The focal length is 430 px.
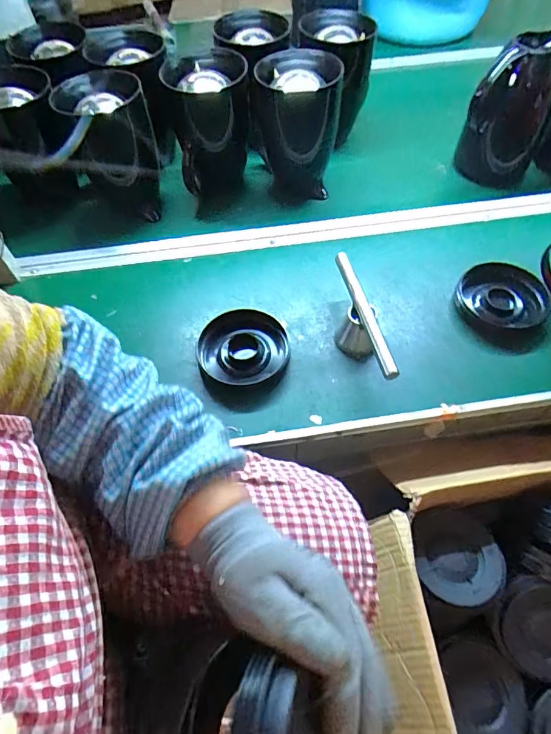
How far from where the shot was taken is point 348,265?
58.2 centimetres

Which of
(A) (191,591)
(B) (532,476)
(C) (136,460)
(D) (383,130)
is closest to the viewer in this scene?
(C) (136,460)

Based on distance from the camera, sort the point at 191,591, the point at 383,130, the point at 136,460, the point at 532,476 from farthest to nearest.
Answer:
the point at 383,130, the point at 532,476, the point at 191,591, the point at 136,460

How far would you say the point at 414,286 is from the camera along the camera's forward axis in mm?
660

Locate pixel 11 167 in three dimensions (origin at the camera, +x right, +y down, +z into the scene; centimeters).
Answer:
(-44.3, -33.5, 72.9)

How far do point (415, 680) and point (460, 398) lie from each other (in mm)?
311

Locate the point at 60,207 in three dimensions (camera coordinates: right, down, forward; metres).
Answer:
(-0.396, -0.294, 0.802)

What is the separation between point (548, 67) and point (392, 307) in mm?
460

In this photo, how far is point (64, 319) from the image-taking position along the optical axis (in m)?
0.333

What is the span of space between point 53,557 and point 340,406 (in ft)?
1.242

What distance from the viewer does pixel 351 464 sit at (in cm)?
67.4

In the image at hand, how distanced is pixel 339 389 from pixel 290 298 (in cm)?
16.2

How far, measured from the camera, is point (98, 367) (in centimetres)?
32.1

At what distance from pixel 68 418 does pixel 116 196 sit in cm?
58.7

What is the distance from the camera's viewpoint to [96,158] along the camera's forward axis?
69.8 centimetres

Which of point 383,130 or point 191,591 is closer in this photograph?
point 191,591

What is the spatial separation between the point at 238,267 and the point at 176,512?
450 mm

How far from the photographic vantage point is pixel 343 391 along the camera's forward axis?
56.4cm

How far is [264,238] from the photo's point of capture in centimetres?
71.3

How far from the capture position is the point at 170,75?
0.654 meters

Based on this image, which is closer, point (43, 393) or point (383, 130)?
point (43, 393)

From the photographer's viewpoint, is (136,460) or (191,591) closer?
(136,460)

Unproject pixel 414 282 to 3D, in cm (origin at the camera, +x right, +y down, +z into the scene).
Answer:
(21.3, -12.9, 66.5)
